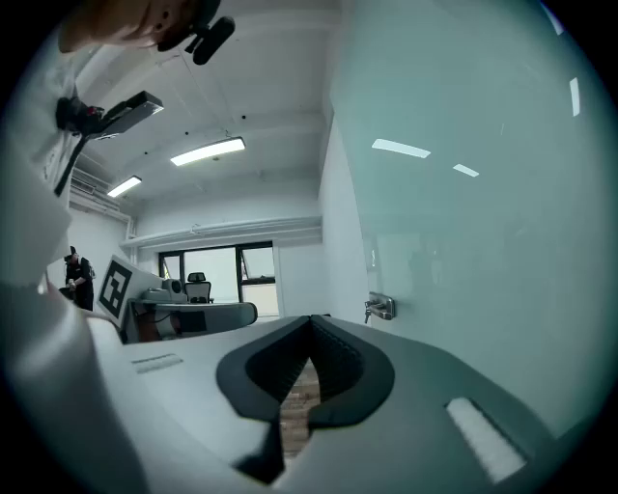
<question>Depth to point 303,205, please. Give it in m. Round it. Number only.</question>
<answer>2.7</answer>
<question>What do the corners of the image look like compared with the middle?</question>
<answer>The corners are black, while the middle shows a brighter, rounded wide-angle view.</answer>
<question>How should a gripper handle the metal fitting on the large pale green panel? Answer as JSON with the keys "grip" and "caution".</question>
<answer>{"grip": "Close the jaws gently around the part that sticks out and keep a steady hold.", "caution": "Move slowly and avoid knocking the jaws against the smooth panel."}</answer>
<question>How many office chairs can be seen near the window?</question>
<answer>One office chair can be seen near the window.</answer>
